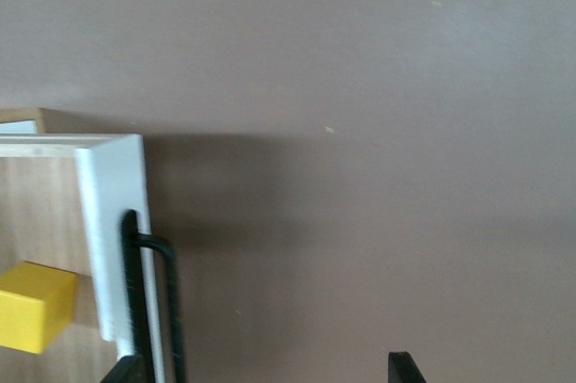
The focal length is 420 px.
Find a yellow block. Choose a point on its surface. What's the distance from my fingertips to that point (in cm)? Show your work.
Where the fingertips would meet: pixel (267, 360), depth ≈ 16.4 cm
Yellow block: pixel (27, 303), depth ≈ 31.9 cm
Ahead = object depth − fingertip depth = 31.9 − 16.4 = 15.5 cm
Right of the fingertips ≈ -19.7 cm
Down from the fingertips ≈ 1.4 cm
Straight-line distance = √(ahead² + right² + down²) = √(15.5² + (-19.7)² + 1.4²) = 25.1 cm
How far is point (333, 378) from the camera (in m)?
0.510
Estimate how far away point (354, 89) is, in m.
0.411
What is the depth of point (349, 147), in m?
0.428
